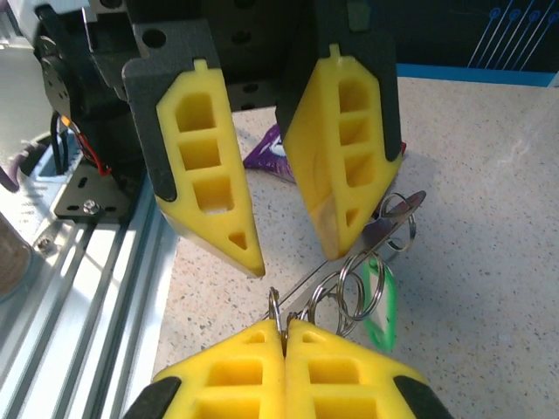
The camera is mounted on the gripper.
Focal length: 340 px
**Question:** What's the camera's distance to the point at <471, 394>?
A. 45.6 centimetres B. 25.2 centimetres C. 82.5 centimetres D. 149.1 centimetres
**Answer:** B

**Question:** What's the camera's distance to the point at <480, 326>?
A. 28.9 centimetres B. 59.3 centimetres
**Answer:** A

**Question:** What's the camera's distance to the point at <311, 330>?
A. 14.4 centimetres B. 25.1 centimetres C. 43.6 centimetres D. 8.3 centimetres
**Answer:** D

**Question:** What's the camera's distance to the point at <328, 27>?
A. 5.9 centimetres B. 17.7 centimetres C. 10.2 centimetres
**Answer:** C

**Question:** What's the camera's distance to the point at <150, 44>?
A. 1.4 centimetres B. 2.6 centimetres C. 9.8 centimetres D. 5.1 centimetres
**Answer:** C

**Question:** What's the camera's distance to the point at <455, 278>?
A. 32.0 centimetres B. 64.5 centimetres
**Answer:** A

